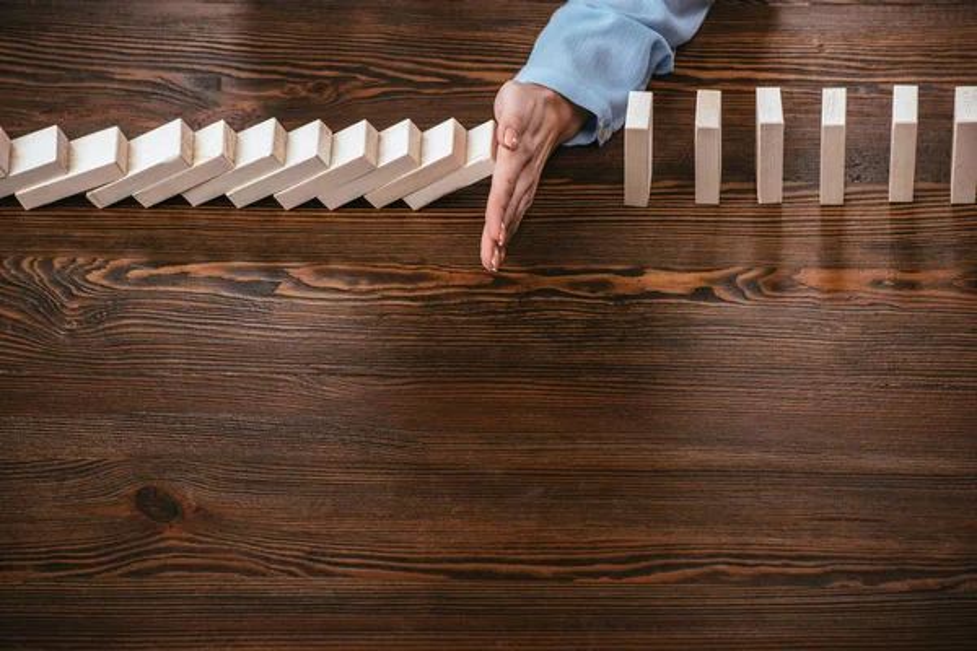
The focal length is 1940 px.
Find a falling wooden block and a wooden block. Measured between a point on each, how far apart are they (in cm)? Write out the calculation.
Falling wooden block: at (769, 145), depth ≈ 118.4 cm
Wooden block: at (832, 145), depth ≈ 117.9 cm
Gap across the image ≈ 3.8 cm
Depth gap = 118.4 − 117.9 = 0.5 cm
Total distance = √(gap across the image² + depth gap²) = √(3.8² + 0.5²) = 3.8 cm
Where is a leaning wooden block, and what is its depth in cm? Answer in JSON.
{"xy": [902, 144], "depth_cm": 117.6}
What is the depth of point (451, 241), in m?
1.215
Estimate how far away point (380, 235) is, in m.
1.219
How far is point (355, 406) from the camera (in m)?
1.149
